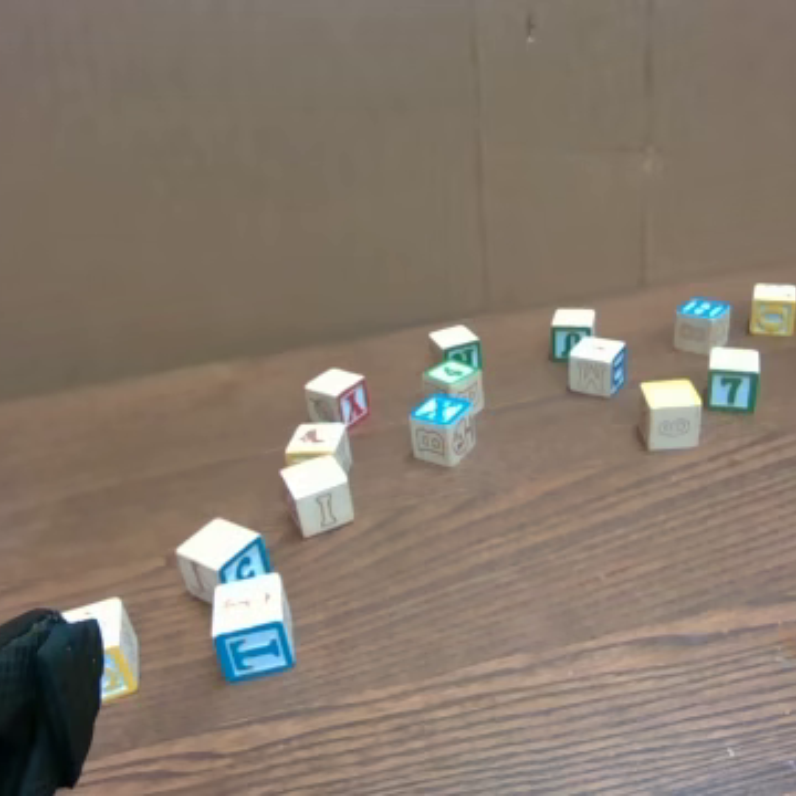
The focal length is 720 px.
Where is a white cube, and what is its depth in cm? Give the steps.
Pixel: (319, 487)
Endpoints: (307, 460), (330, 529)
Apparent size = sqrt((330 - 307)**2 + (529 - 460)**2) = 73 px
Real size ~ 4.0 cm
Distance = focal length * real size / apparent size = 720 * 4.0 / 73 = 39.5 cm
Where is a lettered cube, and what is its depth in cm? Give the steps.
Pixel: (255, 644)
Endpoints: (242, 582), (262, 675)
Apparent size = sqrt((262 - 242)**2 + (675 - 582)**2) = 95 px
Real size ~ 4.1 cm
Distance = focal length * real size / apparent size = 720 * 4.1 / 95 = 31.1 cm
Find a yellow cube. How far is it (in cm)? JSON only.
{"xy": [774, 297], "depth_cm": 54.0}
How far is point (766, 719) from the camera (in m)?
0.269
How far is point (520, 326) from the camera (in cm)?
61.2
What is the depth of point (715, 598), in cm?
32.6
